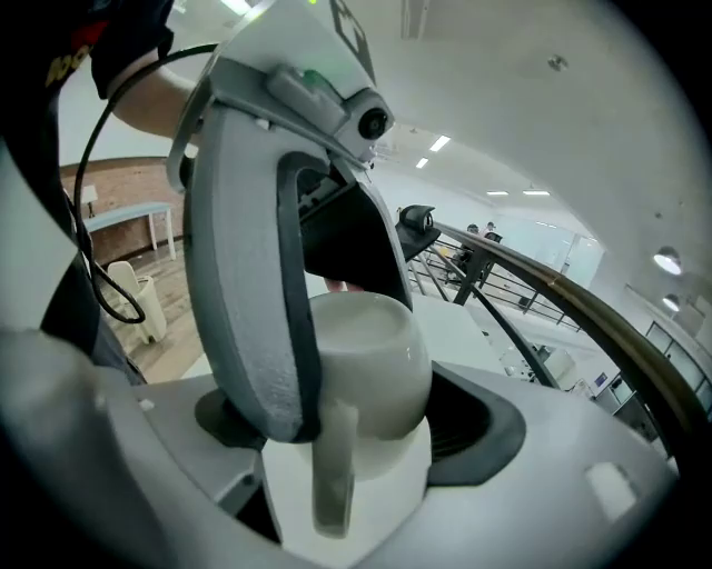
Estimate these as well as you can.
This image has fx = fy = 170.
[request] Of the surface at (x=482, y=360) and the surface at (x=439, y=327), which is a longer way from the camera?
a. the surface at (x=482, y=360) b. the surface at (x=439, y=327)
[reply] b.
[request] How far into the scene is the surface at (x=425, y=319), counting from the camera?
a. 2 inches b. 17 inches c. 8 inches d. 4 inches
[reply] b.
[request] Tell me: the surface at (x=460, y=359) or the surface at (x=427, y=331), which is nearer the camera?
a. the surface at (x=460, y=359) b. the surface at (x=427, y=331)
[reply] a.
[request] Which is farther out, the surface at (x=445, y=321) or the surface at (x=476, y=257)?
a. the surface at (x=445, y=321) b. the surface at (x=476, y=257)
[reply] b.
